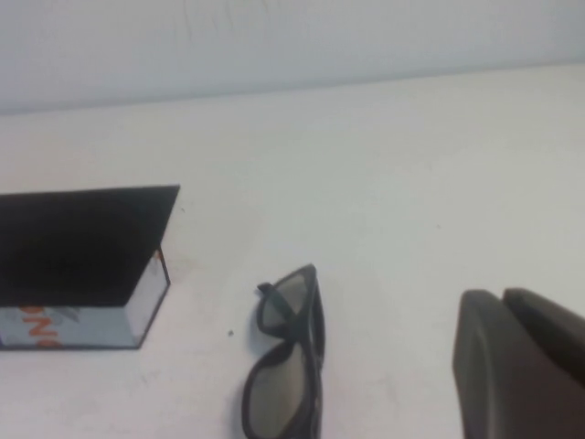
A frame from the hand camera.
**Question:** What's the distance to point (38,254) from the camera position (inches)?
**Answer:** Its depth is about 15.1 in.

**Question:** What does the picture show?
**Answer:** Dark sunglasses and a black-topped box sit on a pale surface, with part of a dark gripper at the lower right.

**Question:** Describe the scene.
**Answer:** A pair of dark sunglasses lies on a plain, pale surface. To the left is a box with a black top and light sides with orange lettering, partly out of view. A dark gripper part shows at the lower right edge.

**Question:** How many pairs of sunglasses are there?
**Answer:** One pair

**Question:** How far are the spot at (83,248) and point (175,294) from each other (inches)?
**Answer:** Somewhere around 2.8 in.

